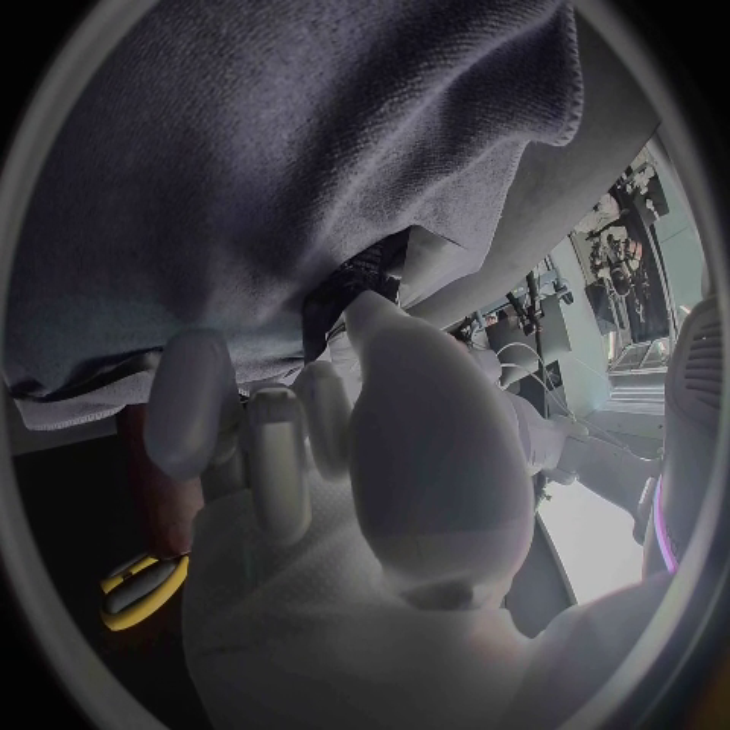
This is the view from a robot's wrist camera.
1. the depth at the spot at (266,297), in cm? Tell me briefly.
In camera coordinates, the spot at (266,297) has a depth of 10.1 cm.
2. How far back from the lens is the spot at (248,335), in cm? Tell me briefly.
In this image, the depth of the spot at (248,335) is roughly 12.7 cm.
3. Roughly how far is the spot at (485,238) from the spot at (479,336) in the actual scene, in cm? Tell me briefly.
The estimated distance from the spot at (479,336) to the spot at (485,238) is 137.2 cm.
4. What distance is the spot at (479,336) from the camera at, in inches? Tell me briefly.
The z-distance from the camera to the spot at (479,336) is 50.6 in.
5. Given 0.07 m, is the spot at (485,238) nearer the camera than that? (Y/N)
N
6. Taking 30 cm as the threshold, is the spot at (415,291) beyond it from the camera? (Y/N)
N
